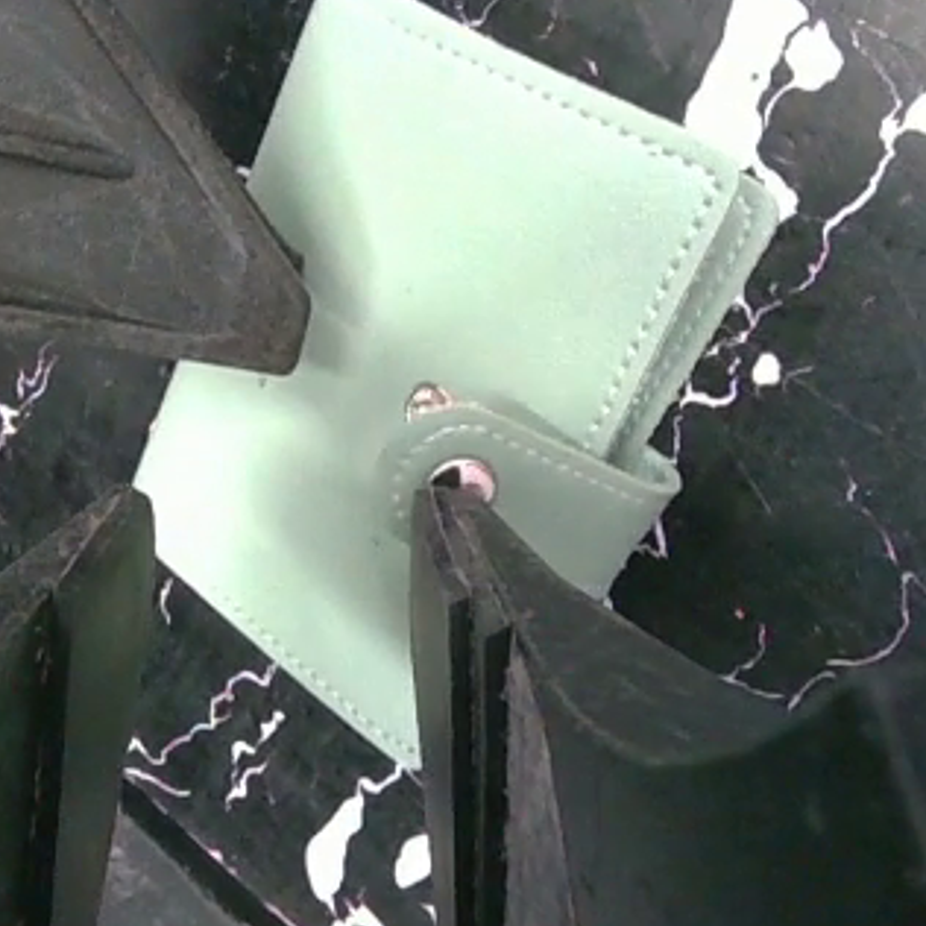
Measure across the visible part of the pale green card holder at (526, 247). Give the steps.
Physical span: about 10.3 cm
Edge pixels: (323, 699), (559, 77)
Span in pixels = sqrt((559 - 323)^2 + (699 - 77)^2) = 665 px
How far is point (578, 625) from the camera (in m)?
0.095
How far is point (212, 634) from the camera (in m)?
0.228
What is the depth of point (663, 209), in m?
0.149
